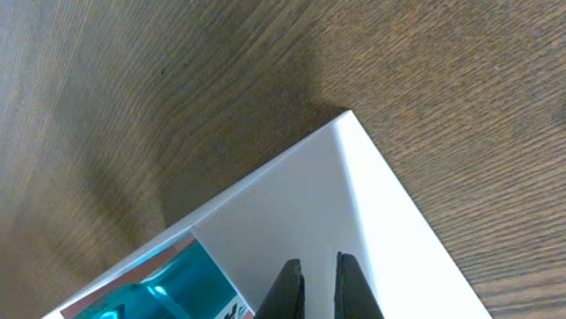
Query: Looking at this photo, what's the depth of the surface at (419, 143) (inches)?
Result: 5.9 in.
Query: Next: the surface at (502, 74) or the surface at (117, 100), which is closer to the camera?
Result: The surface at (502, 74).
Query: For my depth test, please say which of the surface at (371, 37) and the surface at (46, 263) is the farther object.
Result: The surface at (46, 263).
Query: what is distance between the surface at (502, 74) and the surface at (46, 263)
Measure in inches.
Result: 21.5 in.
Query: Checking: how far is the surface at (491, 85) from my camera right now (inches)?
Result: 5.0 in.
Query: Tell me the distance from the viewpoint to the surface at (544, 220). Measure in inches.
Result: 5.3 in.
